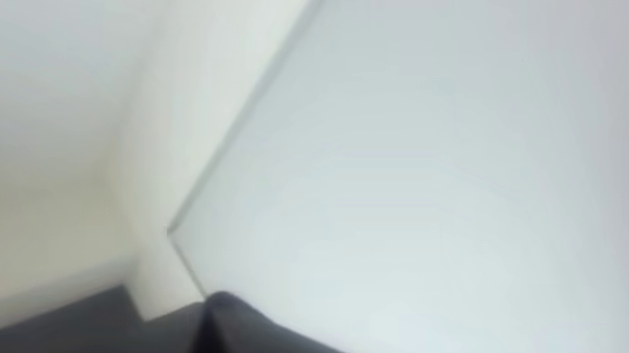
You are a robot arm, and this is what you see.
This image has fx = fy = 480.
1. Estimate how far from the lens the t-shirt at x=51, y=335 is. In metres, please. Answer in JSON.
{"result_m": 1.62}
2. Hey, which is nearer the camera, the surface at x=211, y=44 or the surface at x=174, y=131? Answer in JSON.
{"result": "surface at x=211, y=44"}
3. Is the surface at x=433, y=55 nearer the camera than the surface at x=163, y=204, or is it the reverse? Answer in JSON.
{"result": "surface at x=433, y=55"}
